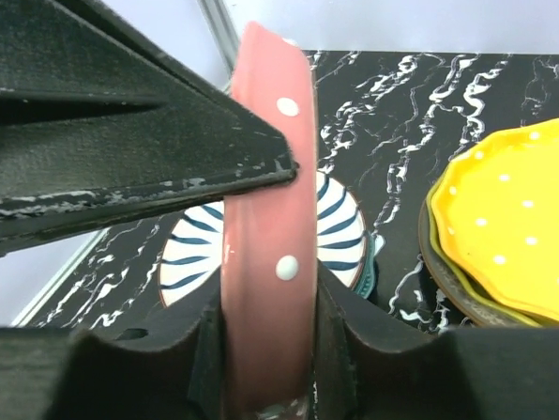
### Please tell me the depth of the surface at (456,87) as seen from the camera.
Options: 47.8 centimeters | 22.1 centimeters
47.8 centimeters

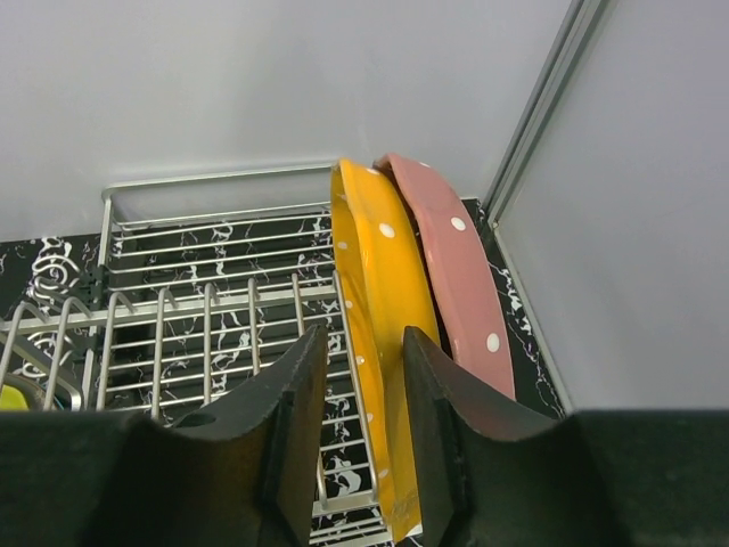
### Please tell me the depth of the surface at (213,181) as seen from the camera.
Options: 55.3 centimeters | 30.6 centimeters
55.3 centimeters

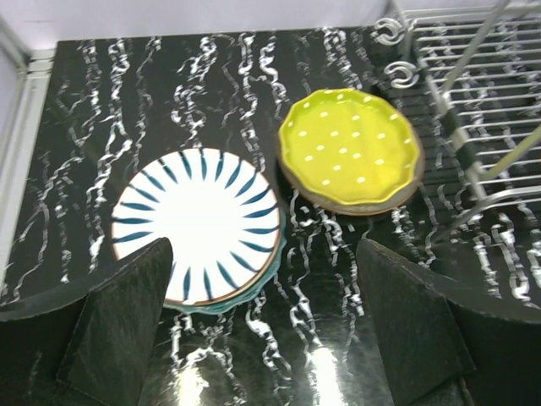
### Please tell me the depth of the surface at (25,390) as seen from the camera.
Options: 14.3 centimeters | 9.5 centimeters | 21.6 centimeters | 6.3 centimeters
6.3 centimeters

